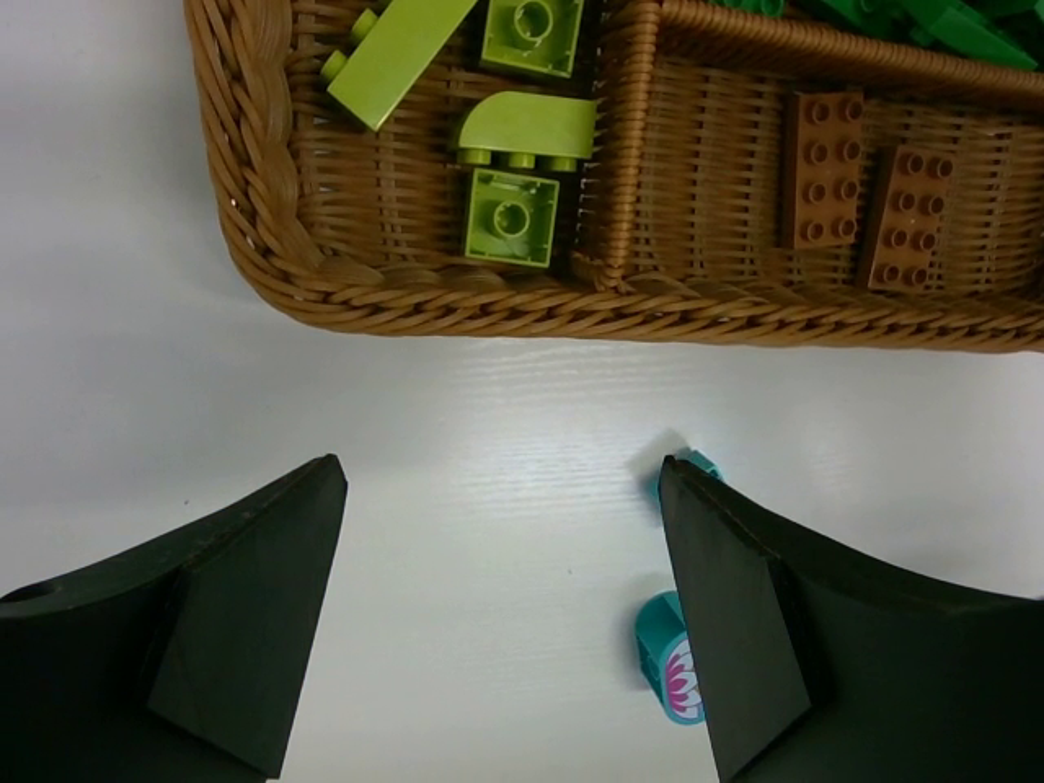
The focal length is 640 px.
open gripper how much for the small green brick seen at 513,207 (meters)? around 0.031 m
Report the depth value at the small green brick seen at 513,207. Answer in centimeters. around 23.8 cm
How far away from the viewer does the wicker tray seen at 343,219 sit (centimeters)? around 24.0 cm
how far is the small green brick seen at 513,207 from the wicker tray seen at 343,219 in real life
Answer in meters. around 0.064 m
